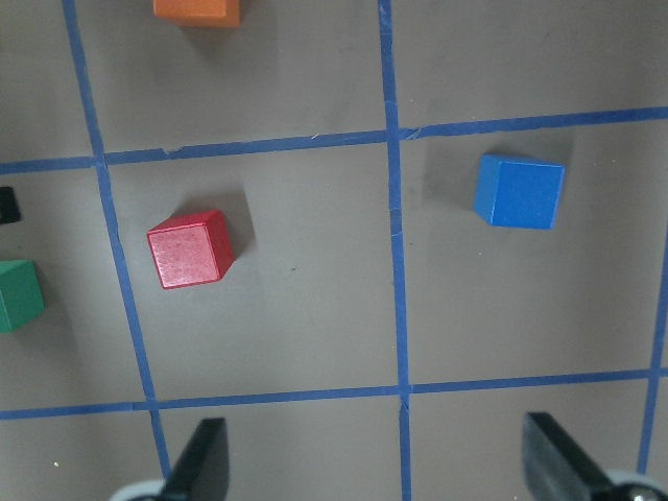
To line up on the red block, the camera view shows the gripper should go up.
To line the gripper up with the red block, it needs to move twelve centimetres left.
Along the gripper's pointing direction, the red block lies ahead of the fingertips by twenty-two centimetres.
